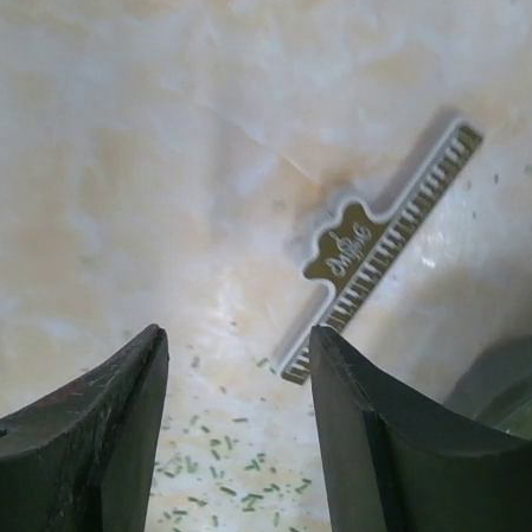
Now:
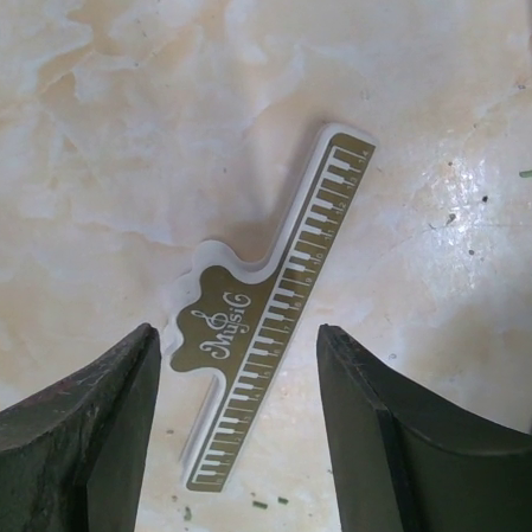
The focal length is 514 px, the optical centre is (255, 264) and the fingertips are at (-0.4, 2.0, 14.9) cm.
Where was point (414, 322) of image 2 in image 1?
[418, 257]
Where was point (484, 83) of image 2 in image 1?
[521, 95]
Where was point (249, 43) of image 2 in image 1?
[369, 11]
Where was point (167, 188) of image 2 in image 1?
[289, 104]
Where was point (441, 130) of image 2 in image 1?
[482, 119]
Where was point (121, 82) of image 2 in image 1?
[264, 5]
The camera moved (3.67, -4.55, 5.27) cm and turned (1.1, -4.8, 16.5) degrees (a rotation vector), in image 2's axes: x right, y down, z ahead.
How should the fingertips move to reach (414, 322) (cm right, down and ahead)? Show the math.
Match in image 1: (418, 257)
Lens distortion: small
With the camera's turn undone = (418, 257) rotated by (-1.1, 4.8, -16.5) degrees = (458, 213)
Disparity in y = 213 - 322 = -109 px
Pixels from centre = 213 - 264 = -51 px
Depth = (focal length * move down - pixels from centre * move ahead) / disparity = (514 * (-4.55) - (-51) * 5.27) / (-109) = (-2338.7 - (-268.77)) / (-109) = -2069.93 / (-109) = 19.0 cm
Right of the camera = (x - centre x) * depth / focal length = (414 - 255) * 19.0 / 514 = 5.9 cm
Down from the camera = (y - centre y) * depth / focal length = (322 - 264) * 19.0 / 514 = 2.1 cm
Offset = (right, down, depth) - fingertips = (5.9, 2.1, 19.0) - (-0.4, 2.0, 14.9) = (6.3, 0.1, 4.1) cm
Would closing now pinch that exact spot? no
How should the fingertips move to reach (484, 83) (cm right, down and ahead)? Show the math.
Match in image 1: (521, 95)
Lens distortion: small
With the camera's turn undone = (521, 95) rotated by (-1.1, 4.8, -16.5) degrees = (514, 21)
Disparity in y = 21 - 83 = -62 px
Pixels from centre = 21 - 264 = -243 px
Depth = (focal length * move down - pixels from centre * move ahead) / disparity = (514 * (-4.55) - (-243) * 5.27) / (-62) = (-2338.7 - (-1280.61)) / (-62) = -1058.09 / (-62) = 17.1 cm
Right of the camera = (x - centre x) * depth / focal length = (484 - 255) * 17.1 / 514 = 7.6 cm
Down from the camera = (y - centre y) * depth / focal length = (83 - 264) * 17.1 / 514 = -6.0 cm
Offset = (right, down, depth) - fingertips = (7.6, -6.0, 17.1) - (-0.4, 2.0, 14.9) = (8.0, -8.0, 2.2) cm
Would closing now pinch that exact spot? no
